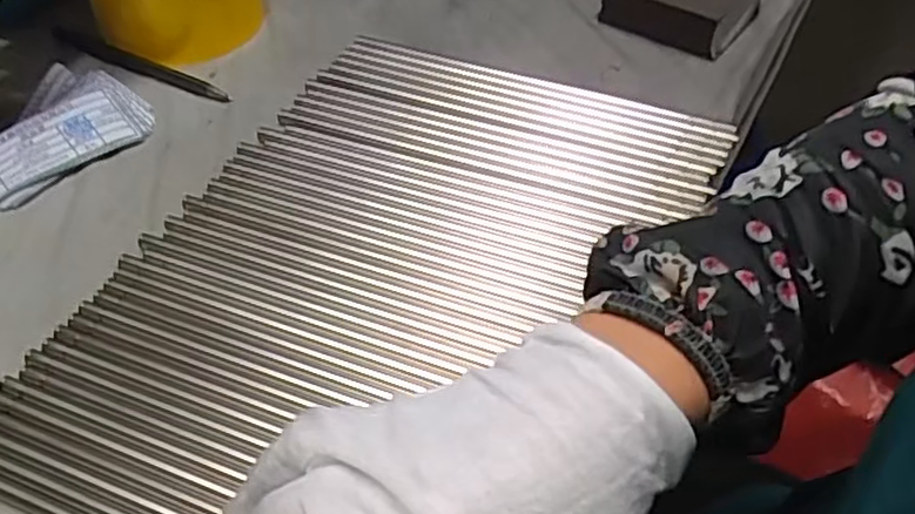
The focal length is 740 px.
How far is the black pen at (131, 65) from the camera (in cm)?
45.5
